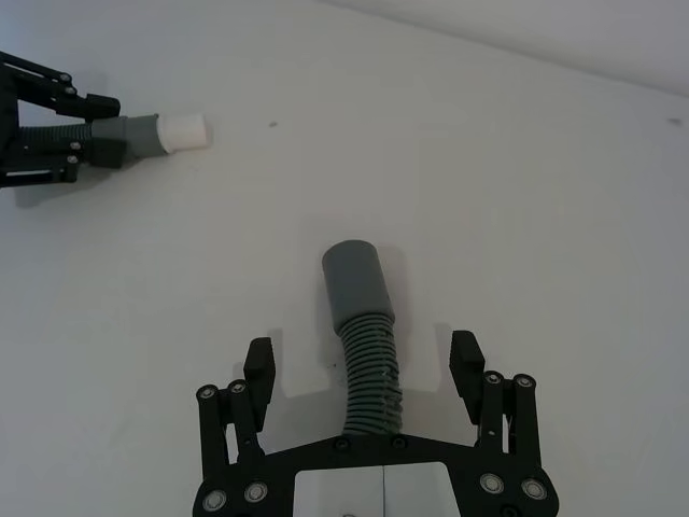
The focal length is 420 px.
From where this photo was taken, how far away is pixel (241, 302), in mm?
Approx. 208 mm

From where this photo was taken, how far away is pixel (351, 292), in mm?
Approx. 174 mm

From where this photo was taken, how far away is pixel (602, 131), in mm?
Approx. 271 mm

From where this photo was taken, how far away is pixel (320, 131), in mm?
Approx. 276 mm

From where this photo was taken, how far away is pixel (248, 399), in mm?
Approx. 141 mm

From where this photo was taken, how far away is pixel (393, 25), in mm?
Approx. 347 mm

